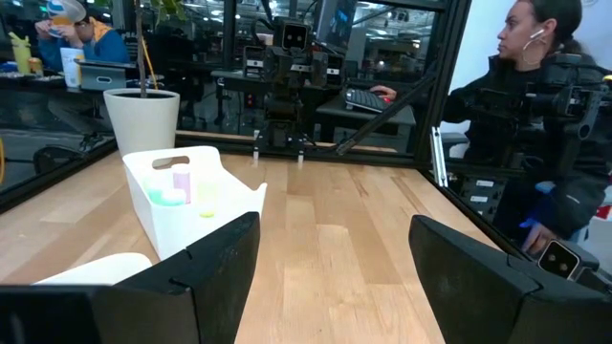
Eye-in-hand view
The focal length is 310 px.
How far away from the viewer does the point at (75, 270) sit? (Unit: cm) About 22.0 cm.
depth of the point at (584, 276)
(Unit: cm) About 35.7 cm.
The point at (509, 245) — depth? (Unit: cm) About 47.3 cm.
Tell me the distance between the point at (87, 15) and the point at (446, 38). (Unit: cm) About 217.6 cm.
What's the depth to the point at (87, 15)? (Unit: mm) About 1900 mm.
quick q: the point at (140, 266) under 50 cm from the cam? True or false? True.
